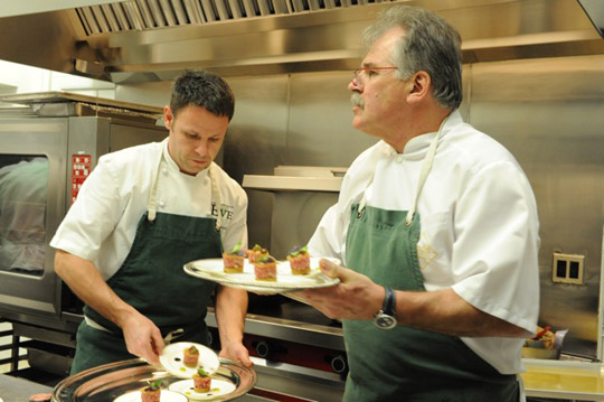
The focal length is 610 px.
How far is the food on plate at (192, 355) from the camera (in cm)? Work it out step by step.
Edge pixels: (191, 345), (191, 367)
Actual size: about 6.3 cm
Size in the image = 367 - 345 = 22 px
Distance from the camera = focal length * actual size / size in the image = 610 * 6.3 / 22 = 174.7 cm
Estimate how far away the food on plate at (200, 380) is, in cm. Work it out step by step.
Edge pixels: (201, 367), (201, 392)
Actual size: about 6.8 cm
Size in the image = 392 - 367 = 25 px
Distance from the camera = focal length * actual size / size in the image = 610 * 6.8 / 25 = 165.9 cm
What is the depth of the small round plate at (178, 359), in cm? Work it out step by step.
Edge pixels: (159, 360), (219, 360)
Actual size: about 17.3 cm
Size in the image = 219 - 159 = 60 px
Distance from the camera = focal length * actual size / size in the image = 610 * 17.3 / 60 = 175.9 cm
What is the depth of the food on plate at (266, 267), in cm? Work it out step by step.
Edge pixels: (267, 254), (267, 281)
Actual size: about 6.7 cm
Size in the image = 281 - 254 = 27 px
Distance from the camera = focal length * actual size / size in the image = 610 * 6.7 / 27 = 151.4 cm
